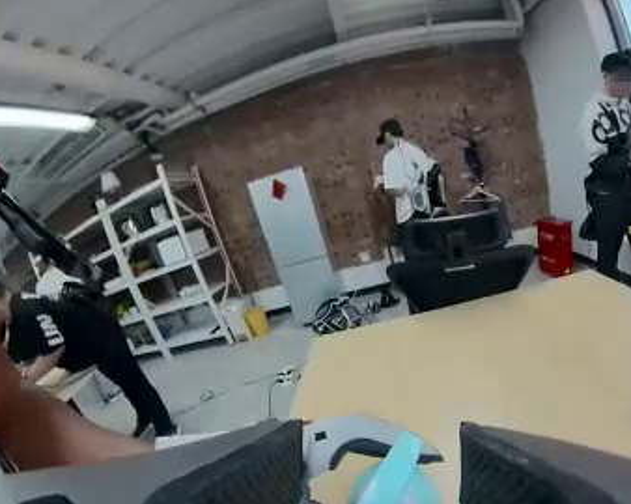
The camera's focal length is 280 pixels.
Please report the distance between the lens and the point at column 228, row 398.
Estimated at 2.06 m.

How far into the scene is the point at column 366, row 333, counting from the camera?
Somewhere near 0.84 m.

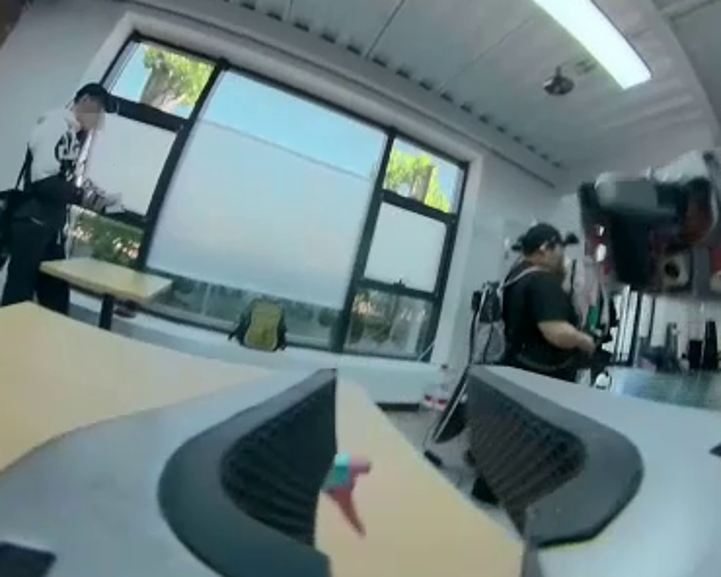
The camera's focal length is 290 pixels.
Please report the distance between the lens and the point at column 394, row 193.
Estimated at 2.67 m.

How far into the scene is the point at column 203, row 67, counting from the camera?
Somewhere near 2.00 m.

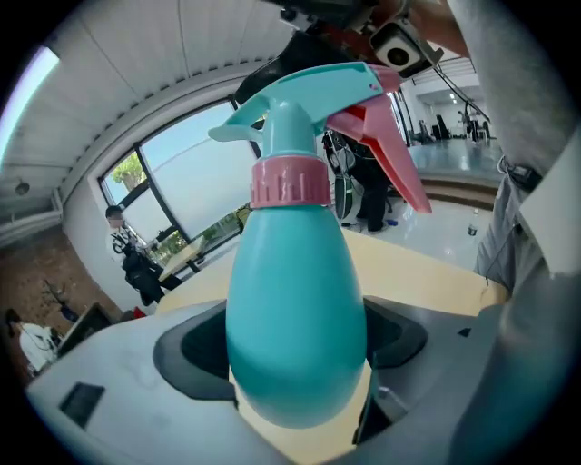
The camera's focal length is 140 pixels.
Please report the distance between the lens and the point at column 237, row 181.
Estimated at 2.12 m.

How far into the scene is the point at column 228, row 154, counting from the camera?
Somewhere near 1.94 m.

